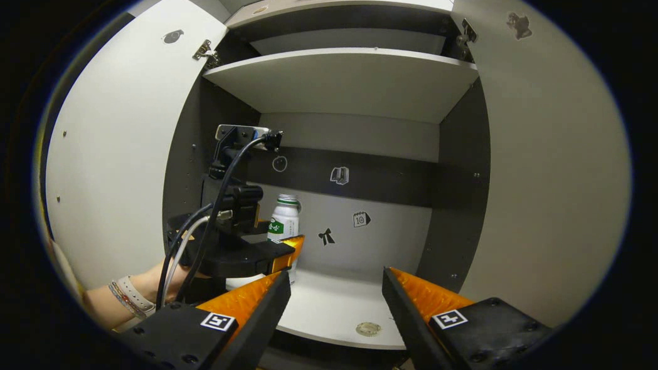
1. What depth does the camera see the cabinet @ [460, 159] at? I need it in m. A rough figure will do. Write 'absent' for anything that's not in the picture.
It's roughly 0.27 m from the lens.
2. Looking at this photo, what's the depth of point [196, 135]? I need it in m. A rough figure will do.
The camera is 0.32 m from point [196, 135].
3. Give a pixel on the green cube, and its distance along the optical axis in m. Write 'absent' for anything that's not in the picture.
absent
